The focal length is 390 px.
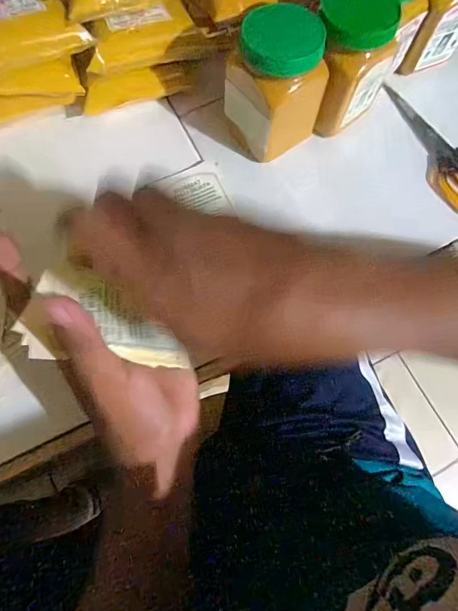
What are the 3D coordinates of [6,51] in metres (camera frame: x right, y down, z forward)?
(-0.174, -0.199, 0.289)

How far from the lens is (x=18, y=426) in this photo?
0.296 m

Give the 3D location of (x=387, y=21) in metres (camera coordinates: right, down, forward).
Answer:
(0.123, -0.221, 0.286)

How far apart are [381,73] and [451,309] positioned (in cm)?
22.0

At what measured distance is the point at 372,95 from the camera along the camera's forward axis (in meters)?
0.356

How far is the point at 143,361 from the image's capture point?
9.18 inches

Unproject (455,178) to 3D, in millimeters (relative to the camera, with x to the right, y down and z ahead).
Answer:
(212, -119, 356)

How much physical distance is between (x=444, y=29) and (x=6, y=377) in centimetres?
49.6

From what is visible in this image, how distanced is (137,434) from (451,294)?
285 mm

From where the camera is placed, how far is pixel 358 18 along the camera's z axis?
11.25 inches

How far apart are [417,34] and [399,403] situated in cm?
92.0

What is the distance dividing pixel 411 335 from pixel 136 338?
254 mm

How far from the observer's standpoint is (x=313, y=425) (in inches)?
18.18

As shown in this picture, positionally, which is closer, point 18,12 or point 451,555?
point 451,555

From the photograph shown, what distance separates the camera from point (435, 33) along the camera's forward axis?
353mm

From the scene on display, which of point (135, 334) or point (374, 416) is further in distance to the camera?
point (374, 416)

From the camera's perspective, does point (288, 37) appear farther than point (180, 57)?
No

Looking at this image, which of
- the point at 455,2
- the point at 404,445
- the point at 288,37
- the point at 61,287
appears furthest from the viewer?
the point at 404,445

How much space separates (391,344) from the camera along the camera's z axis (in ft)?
1.206

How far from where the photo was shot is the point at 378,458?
1.478ft

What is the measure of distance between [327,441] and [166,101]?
0.404 meters

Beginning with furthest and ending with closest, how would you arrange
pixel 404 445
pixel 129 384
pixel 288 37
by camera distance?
pixel 404 445
pixel 288 37
pixel 129 384

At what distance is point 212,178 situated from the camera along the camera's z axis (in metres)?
0.350
